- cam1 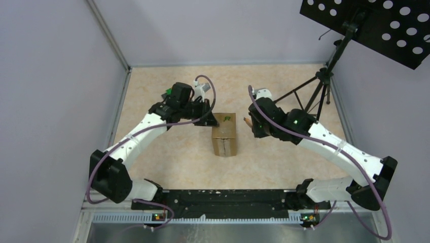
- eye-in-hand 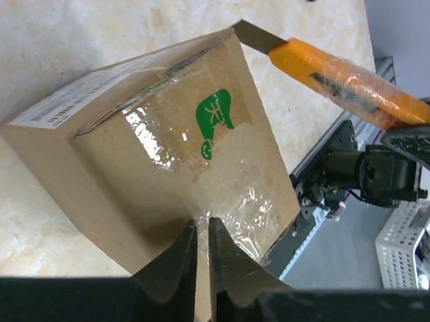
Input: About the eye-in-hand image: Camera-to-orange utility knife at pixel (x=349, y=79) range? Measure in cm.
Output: 18.9
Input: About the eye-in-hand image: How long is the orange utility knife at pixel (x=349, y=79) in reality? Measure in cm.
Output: 12.2
